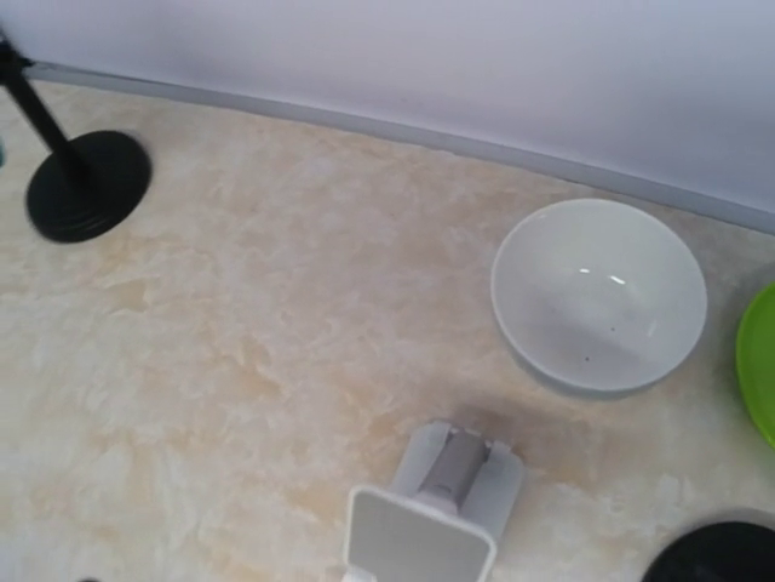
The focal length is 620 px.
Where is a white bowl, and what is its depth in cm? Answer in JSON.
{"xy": [601, 296], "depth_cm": 36.6}
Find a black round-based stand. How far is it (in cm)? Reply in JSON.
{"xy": [730, 551], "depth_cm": 28.8}
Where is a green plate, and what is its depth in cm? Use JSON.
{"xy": [757, 326], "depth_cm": 35.1}
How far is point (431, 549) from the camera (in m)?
0.247
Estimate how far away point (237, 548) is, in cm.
32.9
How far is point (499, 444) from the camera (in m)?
0.327
